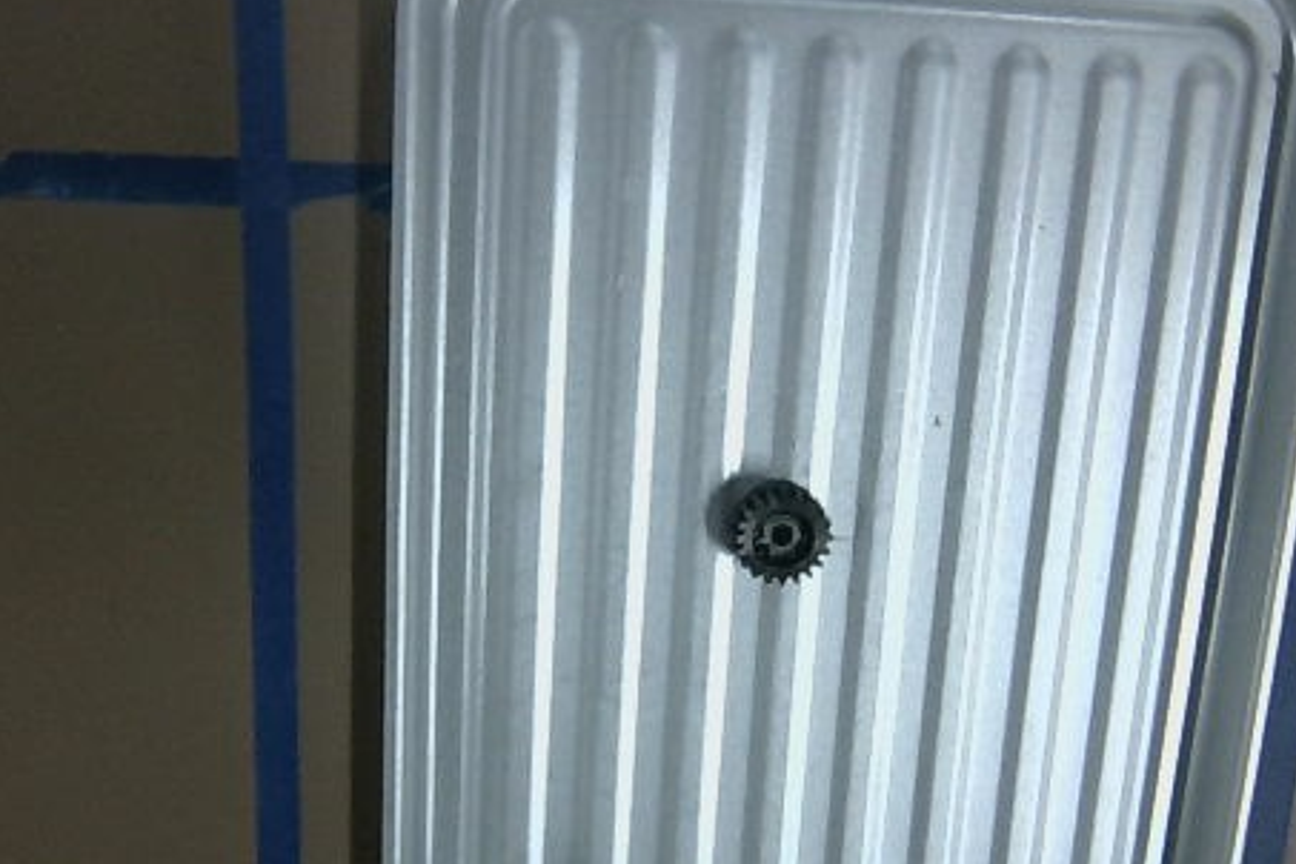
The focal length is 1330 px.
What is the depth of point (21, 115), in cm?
27.1
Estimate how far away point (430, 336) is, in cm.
28.3
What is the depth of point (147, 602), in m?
0.29
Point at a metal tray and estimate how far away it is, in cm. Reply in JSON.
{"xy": [911, 204], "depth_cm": 28.6}
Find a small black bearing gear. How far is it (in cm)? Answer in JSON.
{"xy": [779, 524], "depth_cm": 29.2}
